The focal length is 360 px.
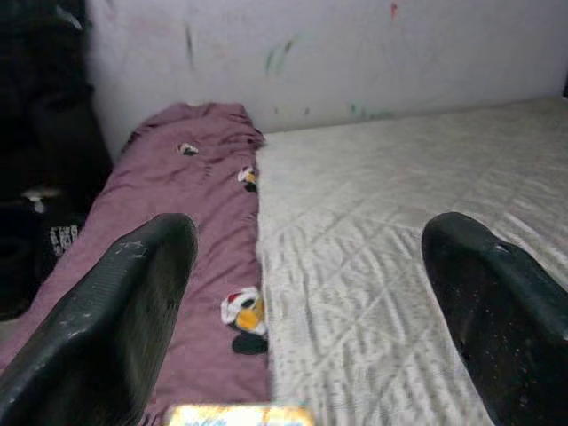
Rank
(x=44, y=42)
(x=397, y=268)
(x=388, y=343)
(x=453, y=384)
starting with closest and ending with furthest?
1. (x=453, y=384)
2. (x=388, y=343)
3. (x=397, y=268)
4. (x=44, y=42)

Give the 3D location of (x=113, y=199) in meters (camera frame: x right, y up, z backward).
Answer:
(-0.460, 0.035, -0.959)

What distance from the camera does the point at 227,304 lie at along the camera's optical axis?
23.12 inches

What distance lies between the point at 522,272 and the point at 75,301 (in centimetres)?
7.9

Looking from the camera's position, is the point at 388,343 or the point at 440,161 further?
the point at 440,161

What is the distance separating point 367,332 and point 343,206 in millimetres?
376

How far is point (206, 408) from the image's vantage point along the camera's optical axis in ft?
1.356

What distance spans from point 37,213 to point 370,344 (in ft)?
3.537

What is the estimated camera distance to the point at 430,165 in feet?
3.312

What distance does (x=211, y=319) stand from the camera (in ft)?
1.862

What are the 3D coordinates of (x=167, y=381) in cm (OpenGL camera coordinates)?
(-15.6, -22.2, -47.2)

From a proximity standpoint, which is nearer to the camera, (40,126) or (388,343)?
(388,343)

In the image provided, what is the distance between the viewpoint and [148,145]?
3.808 feet

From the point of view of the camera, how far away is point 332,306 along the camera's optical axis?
23.33 inches

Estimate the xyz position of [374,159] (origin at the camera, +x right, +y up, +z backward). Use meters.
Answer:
(0.269, 0.161, -1.085)

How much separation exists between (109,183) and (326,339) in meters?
0.810

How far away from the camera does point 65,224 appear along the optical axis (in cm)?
111.0

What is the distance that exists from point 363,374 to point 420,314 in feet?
0.468

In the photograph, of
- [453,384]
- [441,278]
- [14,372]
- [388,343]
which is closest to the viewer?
[14,372]

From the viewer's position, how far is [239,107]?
1.305m

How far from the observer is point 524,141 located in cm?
108.9

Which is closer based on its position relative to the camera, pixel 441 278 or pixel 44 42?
pixel 441 278

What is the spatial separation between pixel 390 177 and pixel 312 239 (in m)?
0.343
